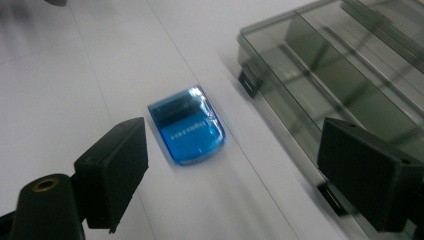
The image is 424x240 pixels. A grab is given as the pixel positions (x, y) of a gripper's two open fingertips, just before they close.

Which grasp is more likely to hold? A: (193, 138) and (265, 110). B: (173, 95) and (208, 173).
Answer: B

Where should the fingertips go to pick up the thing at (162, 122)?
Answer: [[152, 148], [225, 114]]

